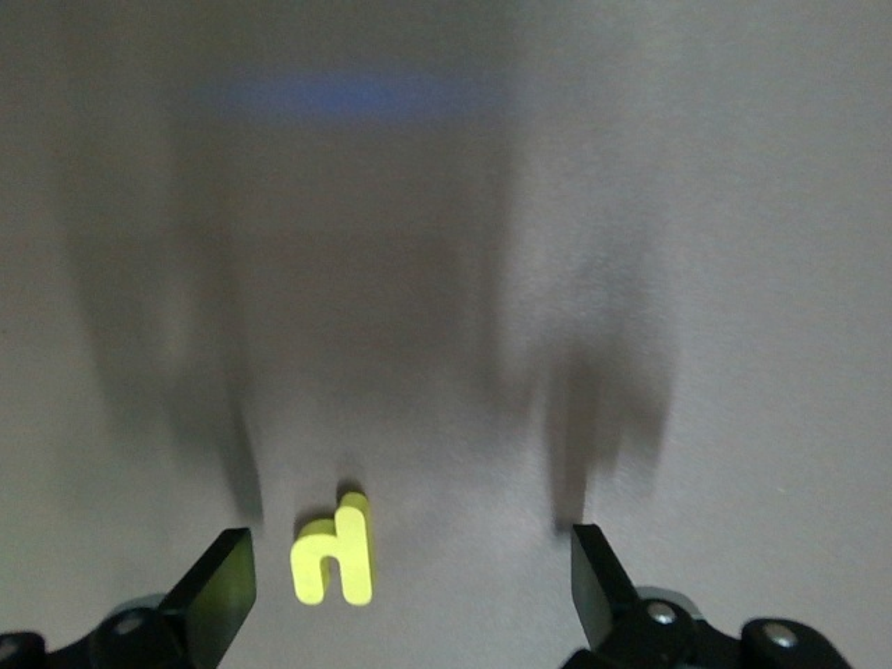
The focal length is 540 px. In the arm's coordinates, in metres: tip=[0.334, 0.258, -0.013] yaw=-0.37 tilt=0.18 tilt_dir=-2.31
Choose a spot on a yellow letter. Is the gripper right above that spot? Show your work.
Yellow letter: at (342, 537)
Where the gripper would land: (413, 533)
Gap right in the image ≈ -0.019 m
Gap up in the image ≈ 0.007 m
Image right, in the arm's axes = (cos(yaw), sin(yaw)) = (cos(-0.37), sin(-0.37)) = (0.932, -0.362)
Image up, in the arm's axes = (-sin(yaw), cos(yaw)) = (0.362, 0.932)
Move = gap right · image right + gap up · image up = -0.019 · (0.932, -0.362) + 0.007 · (0.362, 0.932) = (-0.015, 0.013) m
New position = tip + move = (0.334, 0.258) + (-0.015, 0.013) = (0.319, 0.271) m
Length of the move = √((-0.015)² + 0.013²) = 0.01985 m
Lined up (within 0.02 m)? 0.01985 < 0.02, so yes
